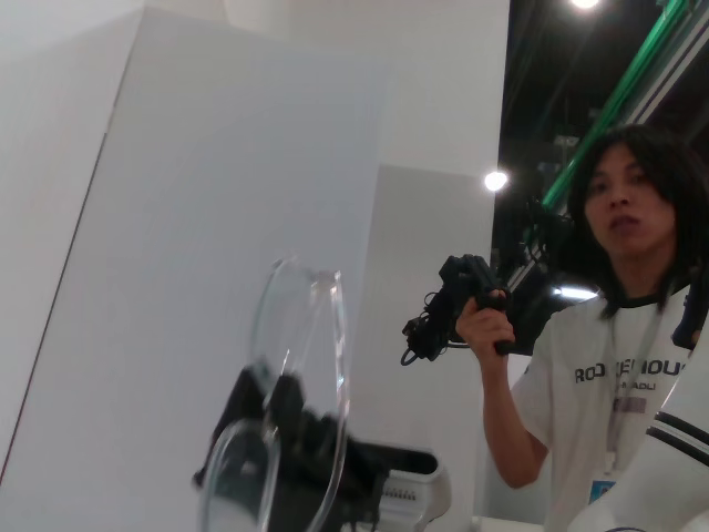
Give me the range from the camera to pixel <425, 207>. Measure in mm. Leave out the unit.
2278
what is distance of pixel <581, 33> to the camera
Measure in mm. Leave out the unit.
4799
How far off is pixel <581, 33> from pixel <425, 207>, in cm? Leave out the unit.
322.1
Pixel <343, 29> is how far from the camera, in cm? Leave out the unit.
249.9
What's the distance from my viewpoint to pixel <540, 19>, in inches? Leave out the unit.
190.5
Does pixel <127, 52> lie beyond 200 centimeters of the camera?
No.
